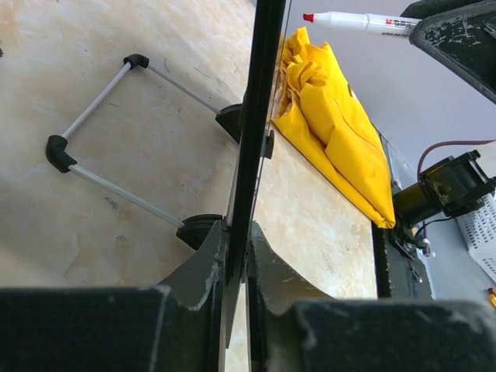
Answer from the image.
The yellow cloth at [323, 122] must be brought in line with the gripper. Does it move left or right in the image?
Left
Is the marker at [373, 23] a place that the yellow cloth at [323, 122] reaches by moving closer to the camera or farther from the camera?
Closer
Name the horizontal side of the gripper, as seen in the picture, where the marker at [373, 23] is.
Right
